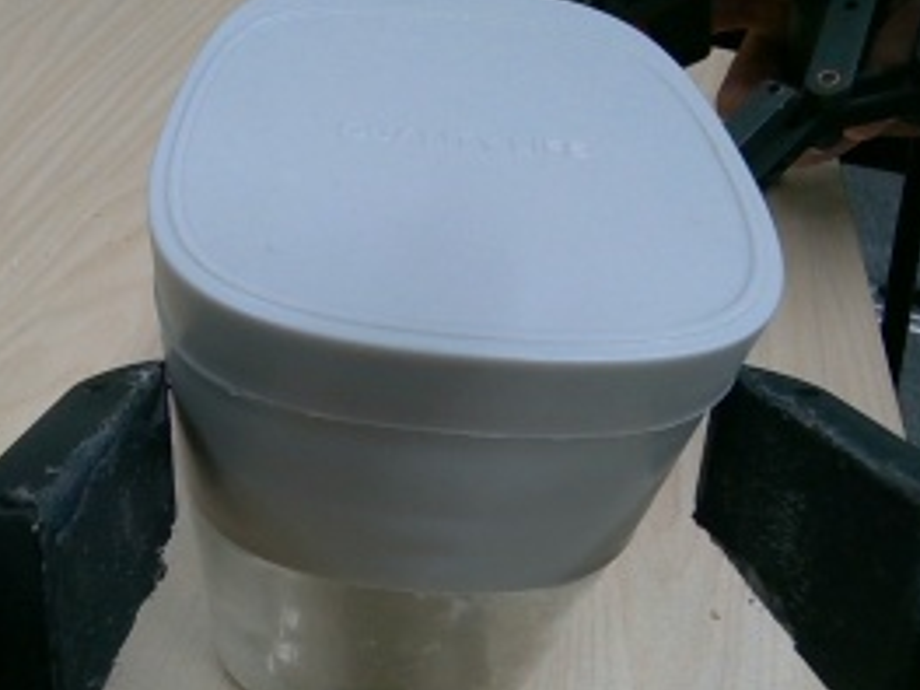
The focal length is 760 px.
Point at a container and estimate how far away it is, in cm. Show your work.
Location: (453, 292)
Endpoints: (166, 350), (750, 350)
Span in the image = 750 - 166 = 584 px
Real span ≈ 6.4 cm
Depth = focal length * real span / span in the image = 760 * 6.4 / 584 = 8.3 cm
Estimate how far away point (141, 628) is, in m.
0.164
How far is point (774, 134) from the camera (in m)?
0.179
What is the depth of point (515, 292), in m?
0.083
